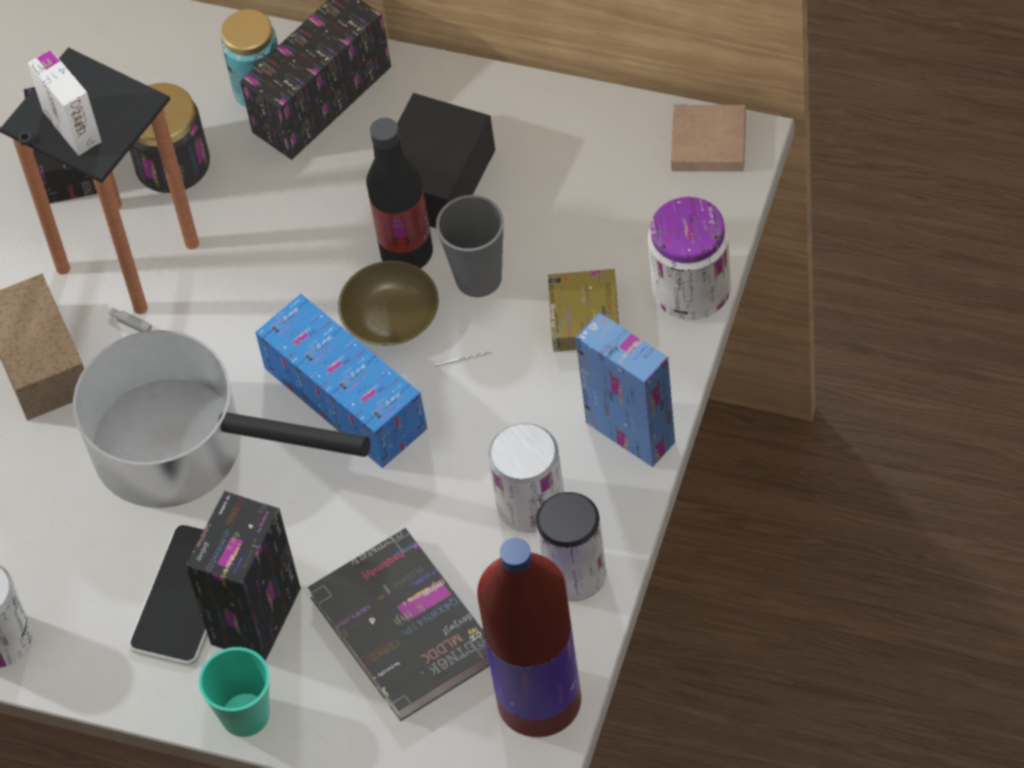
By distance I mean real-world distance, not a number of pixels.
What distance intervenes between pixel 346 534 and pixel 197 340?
10.46 inches

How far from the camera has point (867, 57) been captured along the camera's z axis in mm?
5031

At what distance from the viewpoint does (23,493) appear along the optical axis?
3.98 metres

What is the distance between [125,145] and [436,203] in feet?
1.26

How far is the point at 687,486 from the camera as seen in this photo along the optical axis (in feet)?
15.39

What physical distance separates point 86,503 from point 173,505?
96mm

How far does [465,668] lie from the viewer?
379.4cm

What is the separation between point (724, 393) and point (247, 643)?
109.9 cm

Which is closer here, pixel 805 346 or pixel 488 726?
pixel 488 726

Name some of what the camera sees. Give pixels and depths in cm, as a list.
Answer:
- box (244, 574): 370.5 cm
- phone (172, 606): 388.0 cm

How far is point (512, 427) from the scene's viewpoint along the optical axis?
384.4 cm

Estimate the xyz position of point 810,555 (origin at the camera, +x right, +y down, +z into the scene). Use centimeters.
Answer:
(37.6, 21.6, 462.2)

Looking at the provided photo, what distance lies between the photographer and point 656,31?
411.8cm

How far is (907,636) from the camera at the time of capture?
14.927 ft

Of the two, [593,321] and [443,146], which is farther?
[443,146]

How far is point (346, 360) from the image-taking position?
3.95 meters

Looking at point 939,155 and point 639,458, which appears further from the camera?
point 939,155

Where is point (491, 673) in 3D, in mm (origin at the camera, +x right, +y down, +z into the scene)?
(-21, 294, 3721)
